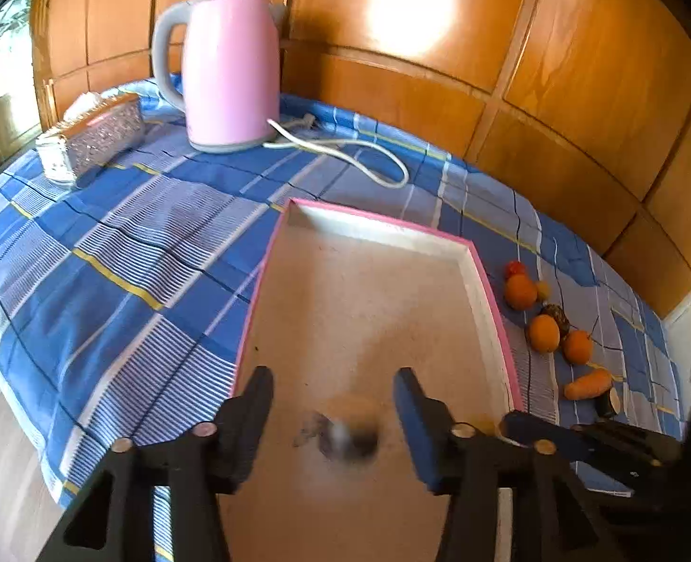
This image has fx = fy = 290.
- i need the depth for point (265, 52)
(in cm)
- I'd say 28.7 cm.
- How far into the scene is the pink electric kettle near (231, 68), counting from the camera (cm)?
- It's about 27.7 cm away.
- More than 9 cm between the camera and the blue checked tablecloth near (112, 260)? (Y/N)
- Y
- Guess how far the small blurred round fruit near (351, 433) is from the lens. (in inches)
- Somewhere near 5.7 in.
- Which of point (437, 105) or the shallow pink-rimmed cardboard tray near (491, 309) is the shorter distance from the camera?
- Going with the shallow pink-rimmed cardboard tray near (491, 309).
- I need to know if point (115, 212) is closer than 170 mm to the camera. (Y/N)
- N
